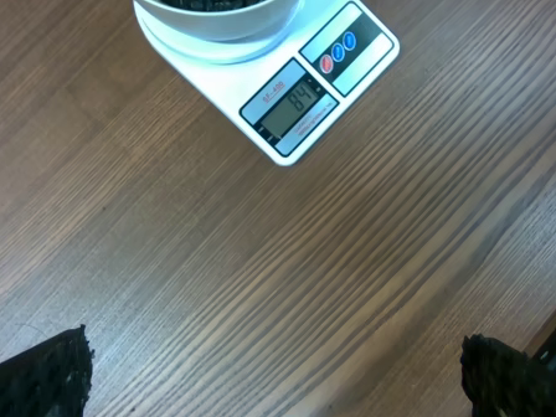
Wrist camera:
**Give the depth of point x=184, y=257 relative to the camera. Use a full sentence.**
The depth of point x=184, y=257 is 33.5 centimeters.

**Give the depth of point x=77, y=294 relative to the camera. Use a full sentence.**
The depth of point x=77, y=294 is 32.9 centimeters.

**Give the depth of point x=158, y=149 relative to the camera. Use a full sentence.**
The depth of point x=158, y=149 is 34.4 centimeters.

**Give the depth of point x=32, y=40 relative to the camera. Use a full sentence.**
The depth of point x=32, y=40 is 35.2 centimeters.

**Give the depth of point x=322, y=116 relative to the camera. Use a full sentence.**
The depth of point x=322, y=116 is 33.4 centimeters.

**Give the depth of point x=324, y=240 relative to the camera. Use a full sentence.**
The depth of point x=324, y=240 is 33.9 centimeters.

